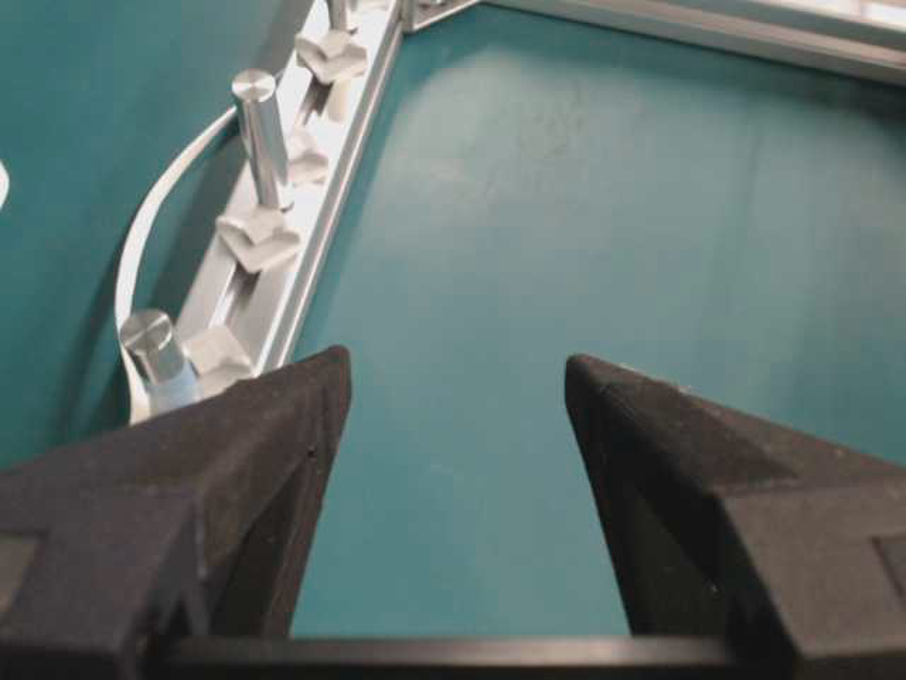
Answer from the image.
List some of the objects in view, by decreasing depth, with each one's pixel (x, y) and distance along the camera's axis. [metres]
1. white cable: [133, 247]; 0.305 m
2. silver metal cylinder: [254, 92]; 0.244 m
3. silver metal cylinder: [147, 335]; 0.207 m

